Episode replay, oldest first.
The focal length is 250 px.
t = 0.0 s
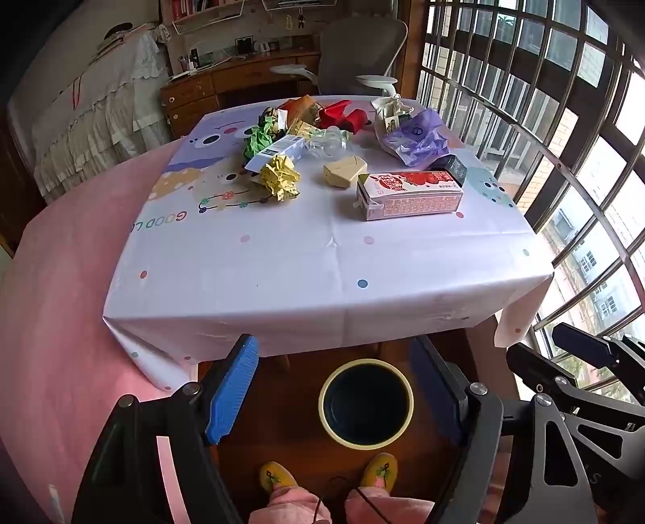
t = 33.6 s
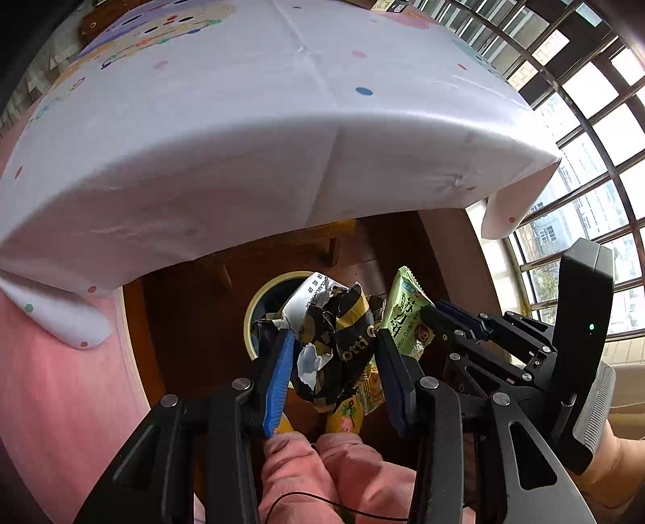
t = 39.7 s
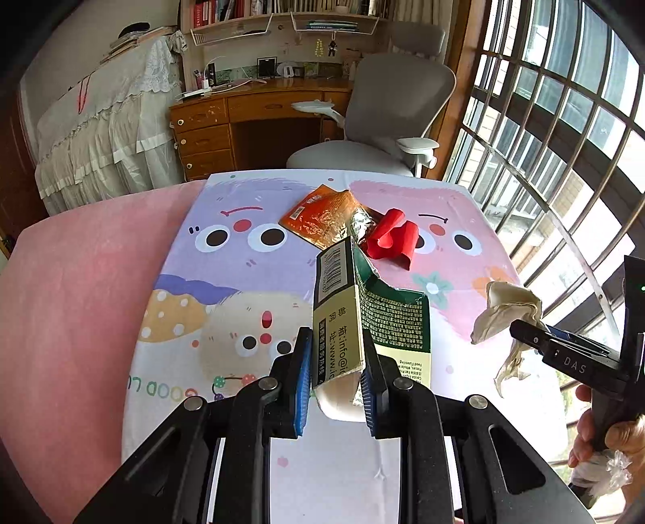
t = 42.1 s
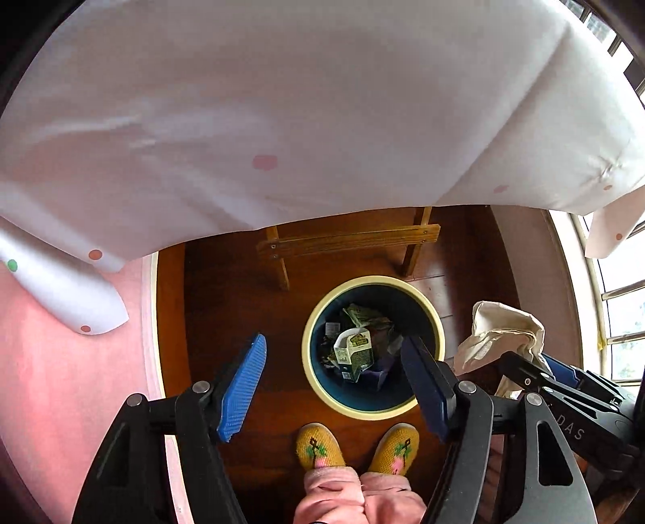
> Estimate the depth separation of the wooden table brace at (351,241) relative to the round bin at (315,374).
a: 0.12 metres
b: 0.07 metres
a
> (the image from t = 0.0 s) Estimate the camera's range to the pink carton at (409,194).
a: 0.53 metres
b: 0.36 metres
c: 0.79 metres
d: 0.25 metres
d
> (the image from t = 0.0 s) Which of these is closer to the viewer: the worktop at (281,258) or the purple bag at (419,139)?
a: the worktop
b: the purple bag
a
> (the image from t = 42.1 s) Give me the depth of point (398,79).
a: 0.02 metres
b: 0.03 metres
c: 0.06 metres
c
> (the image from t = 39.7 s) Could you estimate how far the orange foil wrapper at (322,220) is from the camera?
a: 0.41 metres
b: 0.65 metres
a
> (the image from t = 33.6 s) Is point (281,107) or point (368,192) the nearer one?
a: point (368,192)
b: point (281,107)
b
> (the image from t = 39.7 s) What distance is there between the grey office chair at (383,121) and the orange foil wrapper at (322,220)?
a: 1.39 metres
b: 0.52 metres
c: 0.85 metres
c
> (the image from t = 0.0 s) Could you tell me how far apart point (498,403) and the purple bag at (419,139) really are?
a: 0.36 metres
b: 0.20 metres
a
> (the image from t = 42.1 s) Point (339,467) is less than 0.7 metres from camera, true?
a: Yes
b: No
a
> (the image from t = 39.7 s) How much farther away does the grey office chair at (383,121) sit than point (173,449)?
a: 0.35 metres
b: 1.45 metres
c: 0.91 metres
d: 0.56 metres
c
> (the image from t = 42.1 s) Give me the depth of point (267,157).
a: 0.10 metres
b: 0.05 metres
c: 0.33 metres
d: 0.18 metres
a
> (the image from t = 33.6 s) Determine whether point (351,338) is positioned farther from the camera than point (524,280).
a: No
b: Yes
a
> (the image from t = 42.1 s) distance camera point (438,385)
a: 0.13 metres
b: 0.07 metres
b
